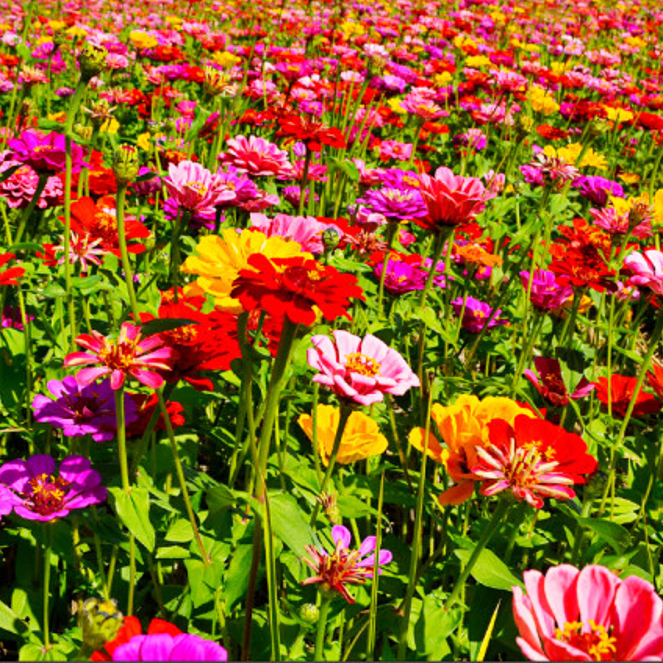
[INFO] the yellow zinnia flower located at column 233, row 260 depth from viewpoint: 674 millimeters
[INFO] the surface at column 219, row 257 depth (from camera): 672 millimeters
[INFO] measured depth of the surface at column 544, row 474: 596 millimeters
[INFO] depth reading for the surface at column 523, row 447: 599 millimeters
